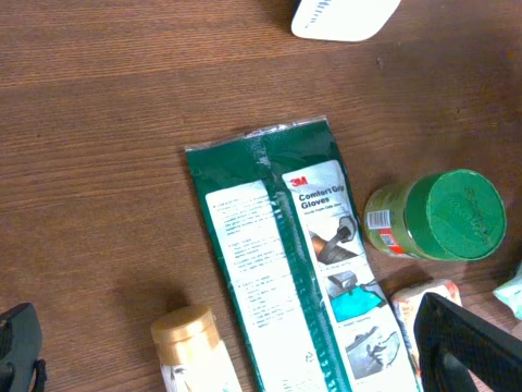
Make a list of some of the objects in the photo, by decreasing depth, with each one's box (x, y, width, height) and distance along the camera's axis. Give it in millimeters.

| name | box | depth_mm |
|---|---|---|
| green glove package | [186, 118, 231, 274] | 302 |
| green tin can | [364, 169, 143, 92] | 252 |
| tan cylindrical bottle | [151, 305, 90, 87] | 247 |

